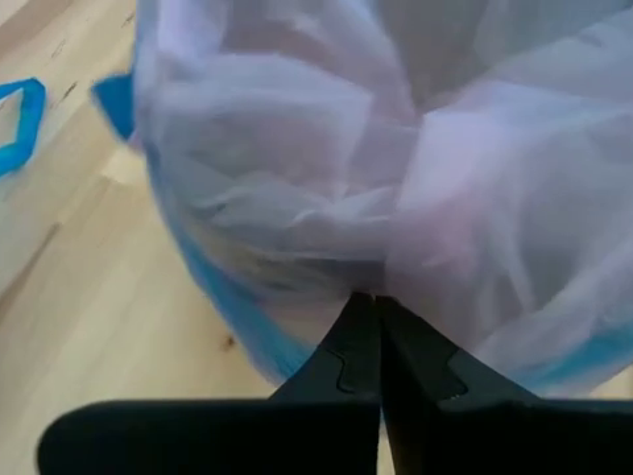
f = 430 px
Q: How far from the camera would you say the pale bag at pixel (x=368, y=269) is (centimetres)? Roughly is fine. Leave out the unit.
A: 11
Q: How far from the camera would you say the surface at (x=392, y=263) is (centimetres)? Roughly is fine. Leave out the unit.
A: 11
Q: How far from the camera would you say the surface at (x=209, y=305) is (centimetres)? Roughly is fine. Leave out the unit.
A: 30
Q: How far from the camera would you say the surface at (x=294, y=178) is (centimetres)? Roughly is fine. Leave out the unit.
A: 11
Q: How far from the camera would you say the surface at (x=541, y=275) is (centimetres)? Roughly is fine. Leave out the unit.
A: 11
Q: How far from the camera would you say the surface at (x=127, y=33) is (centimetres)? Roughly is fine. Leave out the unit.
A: 38
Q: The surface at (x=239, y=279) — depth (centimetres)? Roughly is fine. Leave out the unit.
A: 12
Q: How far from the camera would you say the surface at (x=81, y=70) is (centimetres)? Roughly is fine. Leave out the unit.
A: 35
